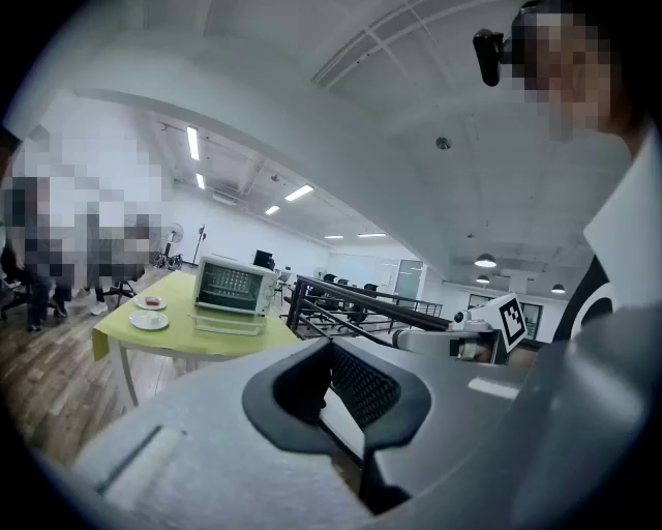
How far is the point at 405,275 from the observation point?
17.228ft

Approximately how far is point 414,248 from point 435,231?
844 millimetres

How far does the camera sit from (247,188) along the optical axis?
4998mm

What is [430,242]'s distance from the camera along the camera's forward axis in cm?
367.1

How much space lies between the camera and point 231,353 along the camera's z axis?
0.442 m

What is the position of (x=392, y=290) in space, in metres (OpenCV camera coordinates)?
(2.273, 1.036, 5.377)

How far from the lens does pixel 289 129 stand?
4.443 feet

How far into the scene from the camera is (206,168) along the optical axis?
3782 millimetres

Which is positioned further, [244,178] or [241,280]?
[244,178]

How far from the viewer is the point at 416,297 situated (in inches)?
189.31

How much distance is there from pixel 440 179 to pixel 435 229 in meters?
1.615

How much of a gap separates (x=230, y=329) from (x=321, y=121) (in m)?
2.183

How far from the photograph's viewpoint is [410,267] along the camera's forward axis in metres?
5.245

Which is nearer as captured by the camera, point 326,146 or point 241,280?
point 241,280

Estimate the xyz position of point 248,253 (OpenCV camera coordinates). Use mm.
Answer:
(-3281, -357, 5871)

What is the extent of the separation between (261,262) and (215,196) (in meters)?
3.916

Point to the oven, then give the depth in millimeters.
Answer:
(237,286), 946 millimeters

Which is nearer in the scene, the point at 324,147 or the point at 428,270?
the point at 324,147
